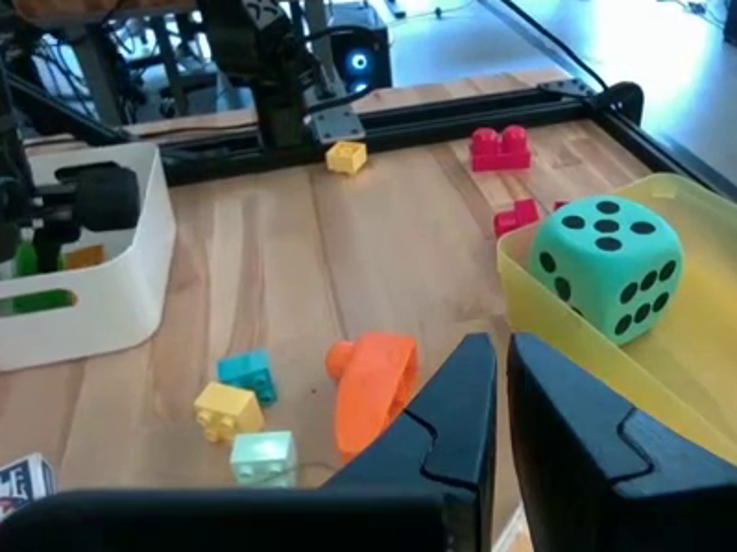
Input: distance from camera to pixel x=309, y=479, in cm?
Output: 36.8 cm.
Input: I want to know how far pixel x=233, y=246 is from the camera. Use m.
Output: 0.573 m.
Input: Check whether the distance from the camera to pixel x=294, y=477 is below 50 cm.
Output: Yes.
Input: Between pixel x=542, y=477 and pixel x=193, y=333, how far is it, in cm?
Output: 42.9 cm.
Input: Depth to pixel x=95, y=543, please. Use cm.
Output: 3.7 cm.
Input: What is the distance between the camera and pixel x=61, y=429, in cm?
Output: 42.5 cm.
